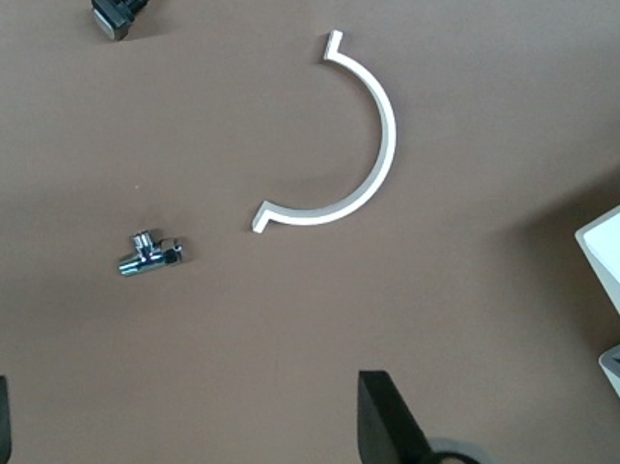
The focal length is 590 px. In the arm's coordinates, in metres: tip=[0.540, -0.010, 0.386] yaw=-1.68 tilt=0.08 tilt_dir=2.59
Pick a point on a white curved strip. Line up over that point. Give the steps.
White curved strip: pixel (271, 210)
Spot straight below the gripper: (228, 161)
Error right in the image ≈ 0.040 m
Error up in the image ≈ -0.044 m
Image right, in the arm's axes = (cos(yaw), sin(yaw)) = (cos(-1.68), sin(-1.68)) = (-0.109, -0.994)
Image up, in the arm's axes = (-sin(yaw), cos(yaw)) = (0.994, -0.109)
Move = error right × image right + error up × image up = 0.040 × (-0.109, -0.994) + (-0.044) × (0.994, -0.109) = (-0.048, -0.035) m
Target = tip + move = (0.540, -0.010) + (-0.048, -0.035) = (0.492, -0.045) m
Length of the move = √((-0.048)² + (-0.035)²) = 0.059 m
Lined up before moving (within 0.02 m)? 0.059 ≥ 0.02, so no
